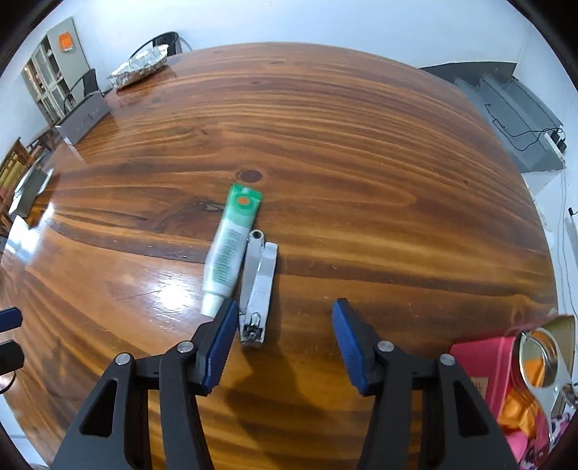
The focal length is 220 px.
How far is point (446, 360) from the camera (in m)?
0.062
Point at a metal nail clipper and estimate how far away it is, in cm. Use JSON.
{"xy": [258, 286], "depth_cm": 13.0}
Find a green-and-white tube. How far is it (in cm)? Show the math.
Location: (230, 249)
Endpoints: (210, 246), (244, 256)
Size in the image = √((244 − 210)² + (256 − 246)²) = 35 px
Real size ≈ 2.4 cm
Distance from the camera = focal length × real size ÷ size in the image = 220 × 2.4 ÷ 35 = 15.1 cm
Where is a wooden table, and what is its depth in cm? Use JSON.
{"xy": [361, 180], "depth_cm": 17.6}
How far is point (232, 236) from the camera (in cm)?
14.5
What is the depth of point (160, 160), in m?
0.195
